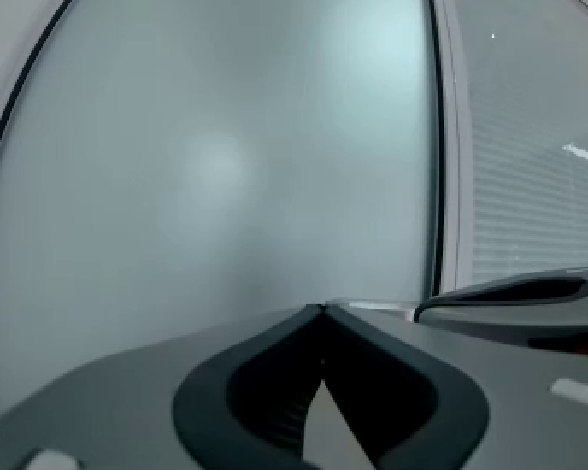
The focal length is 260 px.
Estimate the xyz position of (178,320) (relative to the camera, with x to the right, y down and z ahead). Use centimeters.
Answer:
(-17.7, 13.5, 38.7)

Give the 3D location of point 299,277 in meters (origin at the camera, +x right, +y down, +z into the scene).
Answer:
(0.009, 0.067, 0.404)

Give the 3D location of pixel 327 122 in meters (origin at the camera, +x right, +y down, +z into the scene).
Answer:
(0.055, -0.190, 0.403)

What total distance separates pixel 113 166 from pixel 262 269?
297 millimetres

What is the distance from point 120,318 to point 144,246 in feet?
0.402

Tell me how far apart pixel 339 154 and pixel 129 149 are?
1.159ft

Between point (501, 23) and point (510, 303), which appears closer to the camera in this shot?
point (510, 303)

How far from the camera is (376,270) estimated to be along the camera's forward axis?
16.12 inches

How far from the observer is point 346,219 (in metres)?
0.406

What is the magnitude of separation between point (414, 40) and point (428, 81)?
10.8cm

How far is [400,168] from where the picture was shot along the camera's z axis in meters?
0.409

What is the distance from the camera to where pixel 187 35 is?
1.271 ft

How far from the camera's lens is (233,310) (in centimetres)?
39.6

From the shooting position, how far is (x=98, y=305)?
1.215 ft

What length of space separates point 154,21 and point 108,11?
0.404 ft

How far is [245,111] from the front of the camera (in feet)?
1.298

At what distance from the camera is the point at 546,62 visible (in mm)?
414

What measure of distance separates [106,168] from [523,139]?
2.700ft

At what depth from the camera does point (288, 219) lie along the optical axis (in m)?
0.401

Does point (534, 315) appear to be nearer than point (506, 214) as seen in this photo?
Yes
